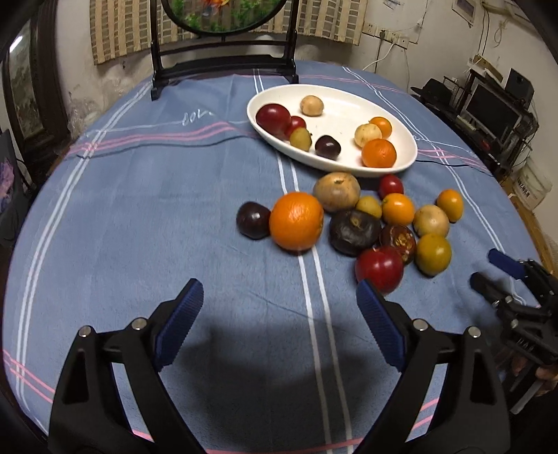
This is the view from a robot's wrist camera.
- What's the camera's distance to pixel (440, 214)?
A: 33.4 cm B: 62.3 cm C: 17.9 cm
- C
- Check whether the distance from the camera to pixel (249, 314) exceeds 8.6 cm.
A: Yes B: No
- A
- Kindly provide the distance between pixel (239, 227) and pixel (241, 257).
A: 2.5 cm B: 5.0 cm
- A
